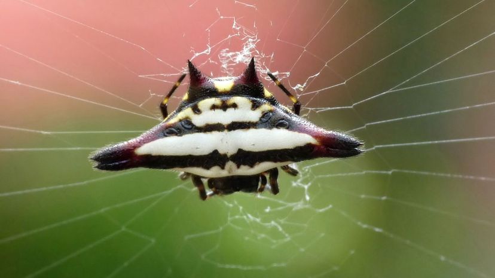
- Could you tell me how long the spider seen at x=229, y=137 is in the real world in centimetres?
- Maybe 1.3 cm.
